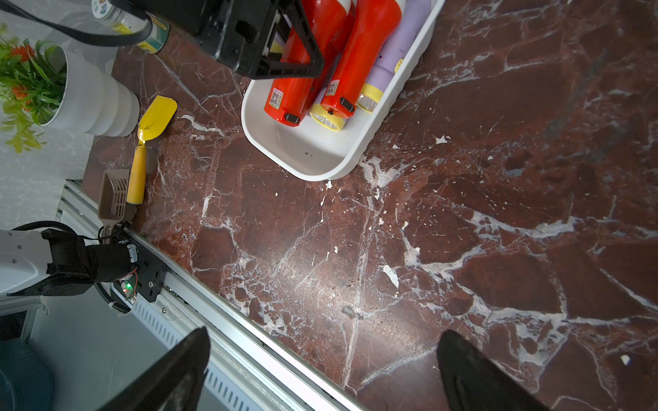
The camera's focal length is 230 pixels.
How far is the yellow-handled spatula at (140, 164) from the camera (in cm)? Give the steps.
Actual size ≈ 19.8 cm
Edges: (127, 202), (164, 97)
Size in the image = sqrt((164 - 127)^2 + (202 - 97)^2) = 111 px
Depth = focal length * actual size / size in the image = 230 * 19.8 / 111 = 41.0 cm
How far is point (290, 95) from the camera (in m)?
0.257
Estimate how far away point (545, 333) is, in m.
0.223
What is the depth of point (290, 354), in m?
0.322
